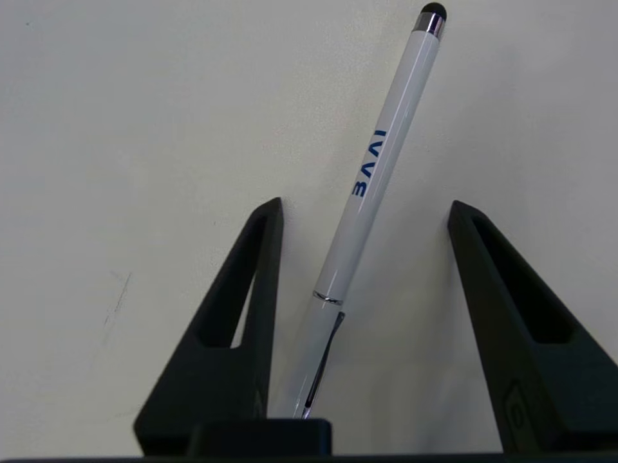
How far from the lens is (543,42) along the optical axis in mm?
109

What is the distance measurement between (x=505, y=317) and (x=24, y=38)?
139mm

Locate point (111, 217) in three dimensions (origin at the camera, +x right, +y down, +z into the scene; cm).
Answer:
(-5.3, -0.4, 11.6)

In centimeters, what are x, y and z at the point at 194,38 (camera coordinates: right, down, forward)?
(-3.0, -5.2, 11.4)

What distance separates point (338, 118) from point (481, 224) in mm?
48

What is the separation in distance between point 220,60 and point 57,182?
0.180ft

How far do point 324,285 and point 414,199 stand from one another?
0.034 metres

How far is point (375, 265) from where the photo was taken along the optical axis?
0.114 metres

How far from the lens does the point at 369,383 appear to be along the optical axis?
115 millimetres

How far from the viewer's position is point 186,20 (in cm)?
11.3

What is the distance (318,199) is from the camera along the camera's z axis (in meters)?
0.114

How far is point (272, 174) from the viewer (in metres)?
0.114

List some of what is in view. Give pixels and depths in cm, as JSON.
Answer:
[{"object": "pen", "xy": [391, 122], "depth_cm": 11.1}]

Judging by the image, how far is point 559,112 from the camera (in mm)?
110

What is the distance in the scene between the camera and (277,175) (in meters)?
0.114
